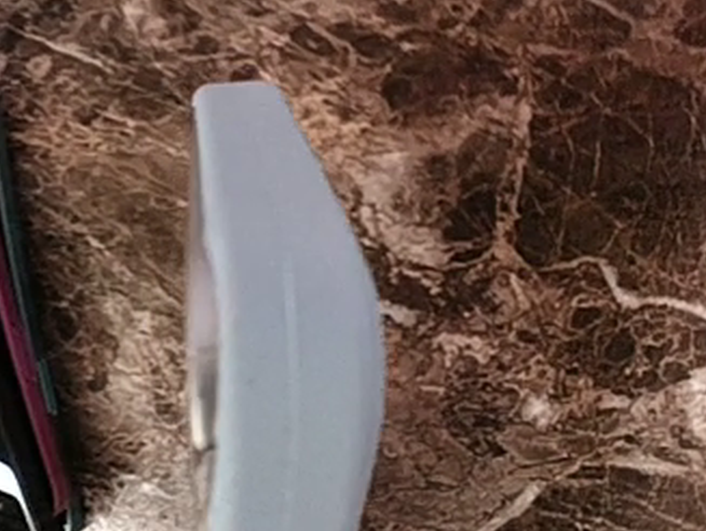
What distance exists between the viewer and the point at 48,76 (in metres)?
0.203

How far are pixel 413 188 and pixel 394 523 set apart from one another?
8.8cm

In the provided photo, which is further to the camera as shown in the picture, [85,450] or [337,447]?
[85,450]

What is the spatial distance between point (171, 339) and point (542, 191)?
107 mm

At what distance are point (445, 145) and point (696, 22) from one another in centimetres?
7.3

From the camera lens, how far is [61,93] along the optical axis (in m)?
0.202

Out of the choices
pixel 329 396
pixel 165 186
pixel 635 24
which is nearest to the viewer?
pixel 329 396

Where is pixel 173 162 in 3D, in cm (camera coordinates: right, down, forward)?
(-4.9, -2.8, 19.7)

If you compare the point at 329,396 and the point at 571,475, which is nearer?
the point at 329,396

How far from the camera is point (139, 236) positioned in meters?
0.200

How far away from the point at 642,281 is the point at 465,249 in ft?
0.150

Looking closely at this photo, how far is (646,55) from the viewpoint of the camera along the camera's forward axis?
172 mm

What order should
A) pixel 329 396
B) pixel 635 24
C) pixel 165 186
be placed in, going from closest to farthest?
1. pixel 329 396
2. pixel 635 24
3. pixel 165 186

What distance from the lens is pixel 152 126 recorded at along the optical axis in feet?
0.646

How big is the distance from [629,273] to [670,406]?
3.6cm

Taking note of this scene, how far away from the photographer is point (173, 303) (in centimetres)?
19.9

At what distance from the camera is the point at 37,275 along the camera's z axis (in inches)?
8.16

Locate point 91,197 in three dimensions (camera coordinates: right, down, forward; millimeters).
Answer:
(-74, -20, 202)

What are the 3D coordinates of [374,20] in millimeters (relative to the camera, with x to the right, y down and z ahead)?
(6, -63, 184)

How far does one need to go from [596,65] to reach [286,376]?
0.150m

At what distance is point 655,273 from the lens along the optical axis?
17.5 centimetres

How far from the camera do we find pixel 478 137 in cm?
18.1

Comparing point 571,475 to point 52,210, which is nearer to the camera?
point 571,475
